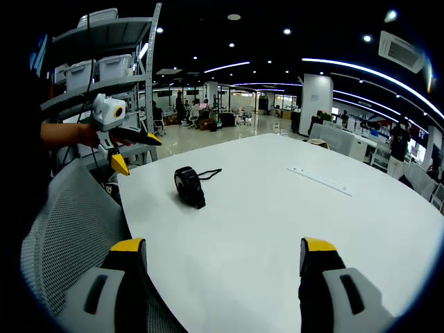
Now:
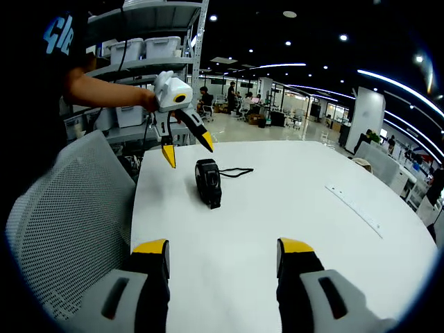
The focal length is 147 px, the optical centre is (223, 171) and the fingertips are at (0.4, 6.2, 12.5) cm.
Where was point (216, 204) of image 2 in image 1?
[202, 203]
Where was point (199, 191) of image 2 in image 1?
[182, 196]
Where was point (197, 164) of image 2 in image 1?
[176, 173]
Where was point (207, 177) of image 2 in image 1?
[189, 181]
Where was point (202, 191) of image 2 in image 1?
[186, 195]
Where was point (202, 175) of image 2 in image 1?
[184, 181]
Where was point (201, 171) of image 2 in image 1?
[182, 178]
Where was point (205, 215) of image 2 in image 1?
[193, 217]
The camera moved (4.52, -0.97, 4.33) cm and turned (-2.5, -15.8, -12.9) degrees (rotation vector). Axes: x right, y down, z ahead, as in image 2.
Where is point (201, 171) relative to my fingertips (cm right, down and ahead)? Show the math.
In image 1: (182, 178)
Lens distortion: small
Corrected for the turn = (182, 178) rotated by (2.5, 15.8, 12.9) degrees = (223, 167)
Shift in x = 223 - 201 = 22 px
Pixels from centre = 223 - 223 = 0 px
Depth = (focal length · move right - pixels from centre · move ahead) / shift = (147 · 4.52 - 0 · 4.33) / 22 = (664.44 - 0) / 22 = 664.44 / 22 = 30.2 cm
Right of the camera ≈ -4.7 cm
Down from the camera ≈ -0.2 cm
From the fingertips = (right, down, depth) - fingertips = (-4.7, -0.2, 30.2) - (0.4, 6.2, 12.5) = (-5.1, -6.4, 17.7) cm
Between the fingers? no
